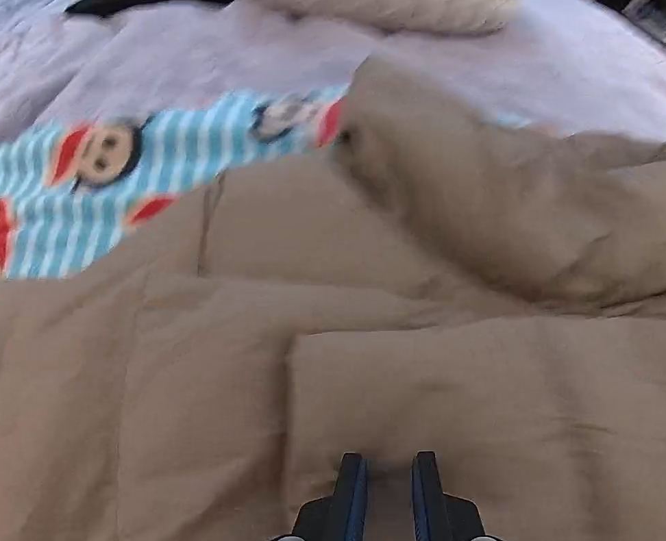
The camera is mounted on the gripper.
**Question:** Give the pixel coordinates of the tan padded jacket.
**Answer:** (457, 383)

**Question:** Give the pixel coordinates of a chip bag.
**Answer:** I can't answer that: there isn't a chip bag in the photo.

